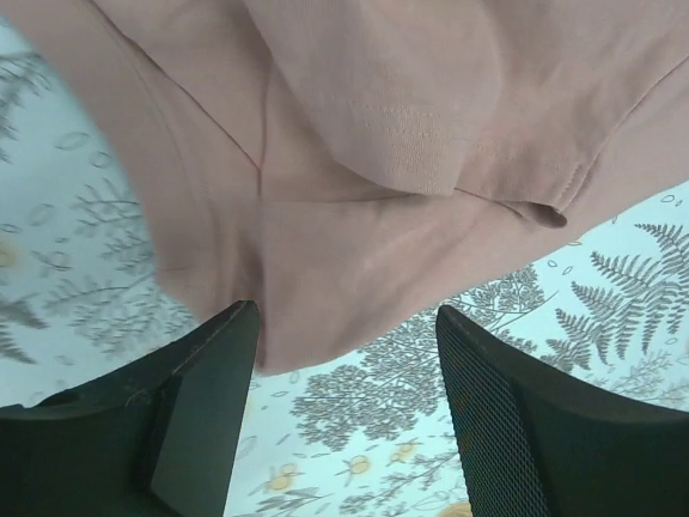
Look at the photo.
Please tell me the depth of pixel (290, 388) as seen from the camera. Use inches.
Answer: 9.6 in
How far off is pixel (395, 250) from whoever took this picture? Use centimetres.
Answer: 18.8 cm
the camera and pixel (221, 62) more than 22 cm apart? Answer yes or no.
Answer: No
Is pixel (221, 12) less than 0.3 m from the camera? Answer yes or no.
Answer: Yes
